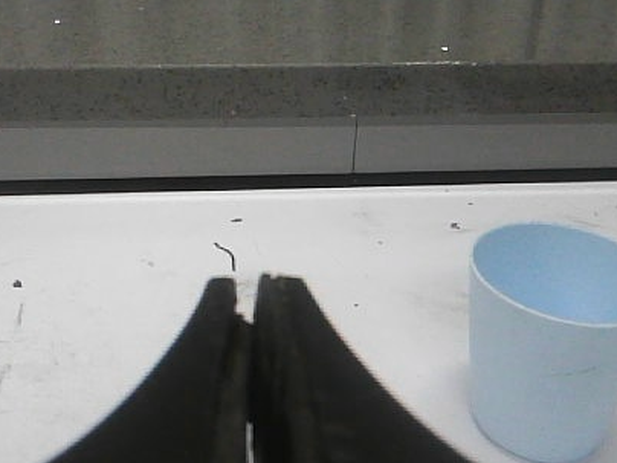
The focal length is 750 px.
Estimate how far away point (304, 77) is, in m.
0.52
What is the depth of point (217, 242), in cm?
48.6
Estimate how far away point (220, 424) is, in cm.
7.8
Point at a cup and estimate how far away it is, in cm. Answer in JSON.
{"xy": [564, 339], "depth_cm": 28.3}
